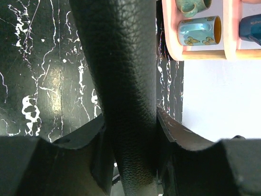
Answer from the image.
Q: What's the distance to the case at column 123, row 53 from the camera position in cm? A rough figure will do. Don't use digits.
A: Seven centimetres
